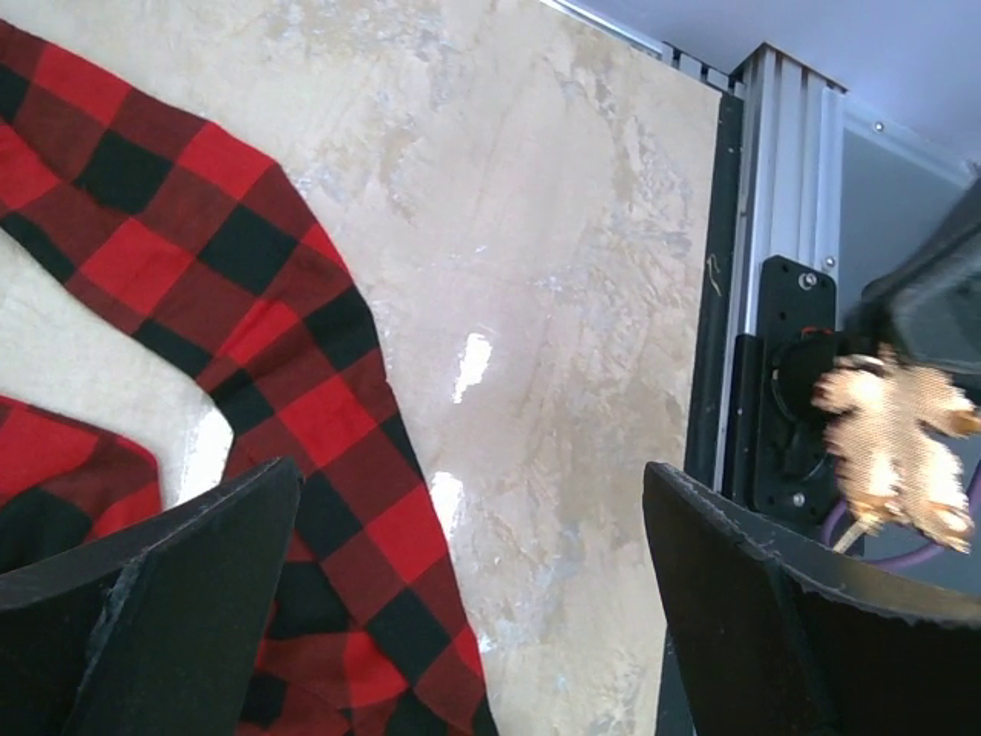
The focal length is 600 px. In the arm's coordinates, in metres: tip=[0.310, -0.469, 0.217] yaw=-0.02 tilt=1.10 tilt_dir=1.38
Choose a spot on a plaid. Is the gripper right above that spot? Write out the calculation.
Plaid: at (175, 229)
Going straight down, the gripper lands at: (371, 493)
Error right in the image ≈ -0.109 m
Error up in the image ≈ 0.135 m
Image right, in the arm's axes = (cos(yaw), sin(yaw)) = (cos(-0.02), sin(-0.02)) = (1.000, -0.020)
Image up, in the arm's axes = (-sin(yaw), cos(yaw)) = (0.020, 1.000)
Move = error right × image right + error up × image up = -0.109 × (1.000, -0.020) + 0.135 × (0.020, 1.000) = (-0.106, 0.137) m
Goal = tip + move = (0.310, -0.469) + (-0.106, 0.137) = (0.204, -0.332) m
Length of the move = √((-0.106)² + 0.137²) = 0.173 m
Lined up (within 0.02 m)? 0.173 ≥ 0.02, so no
